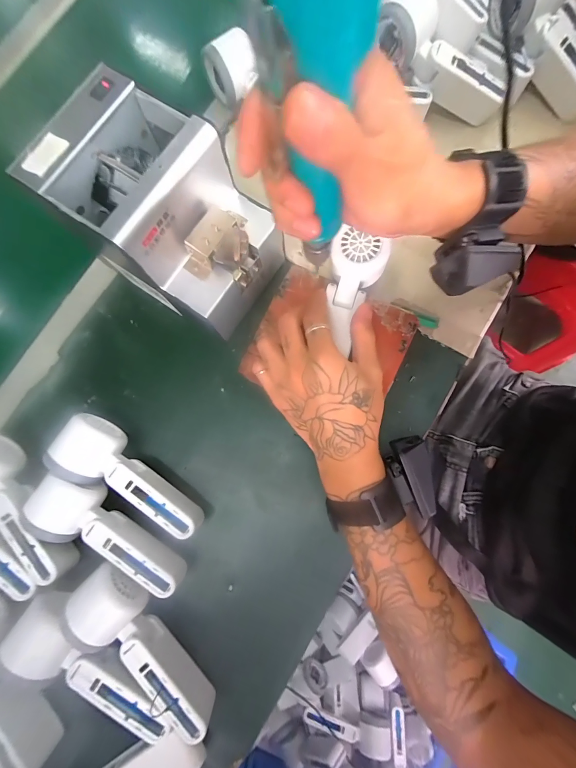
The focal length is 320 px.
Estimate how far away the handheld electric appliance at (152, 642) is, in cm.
29.0
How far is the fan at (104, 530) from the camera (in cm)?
31.0
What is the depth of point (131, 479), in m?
0.299
